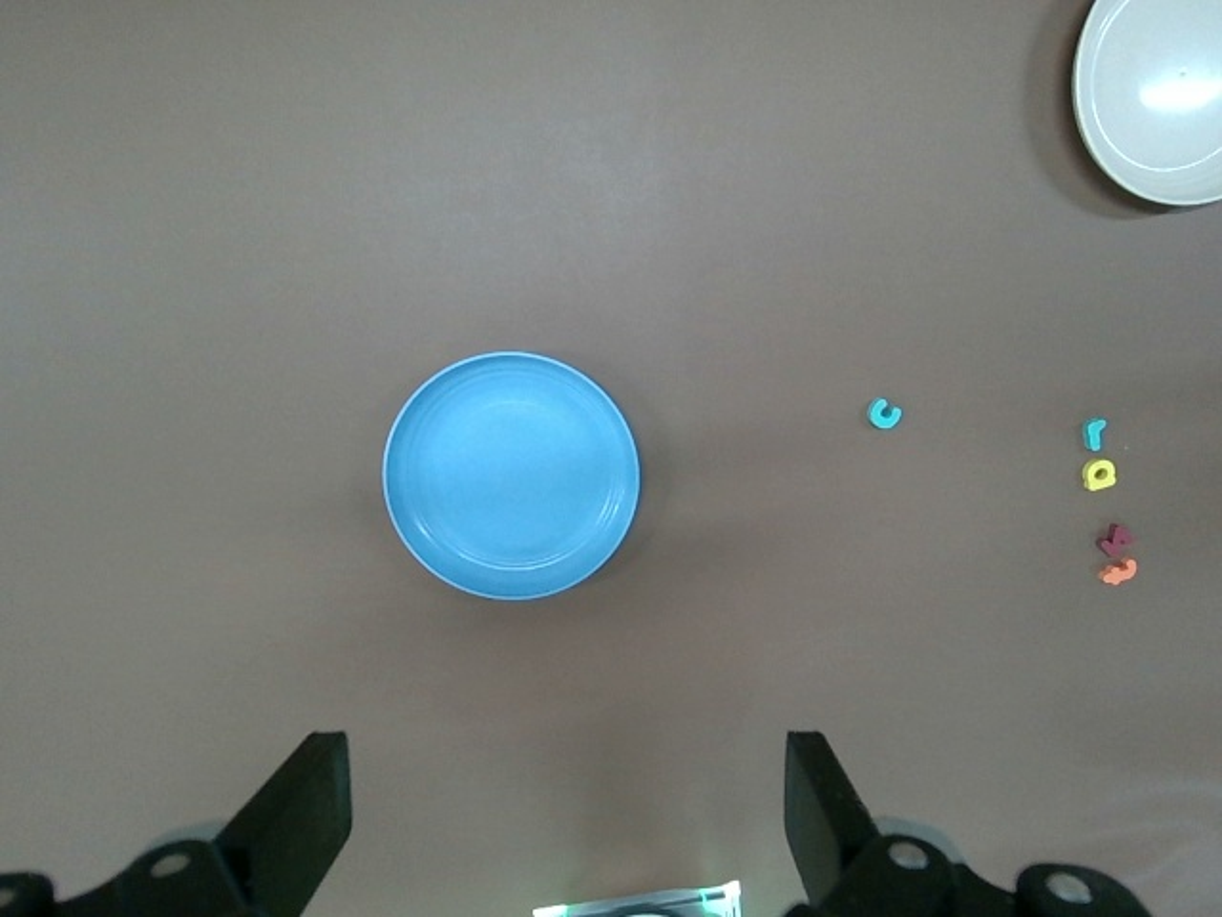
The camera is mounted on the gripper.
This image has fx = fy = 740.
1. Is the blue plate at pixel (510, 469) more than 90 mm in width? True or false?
true
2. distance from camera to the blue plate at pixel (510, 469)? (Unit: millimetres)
It's roughly 596 mm from the lens.
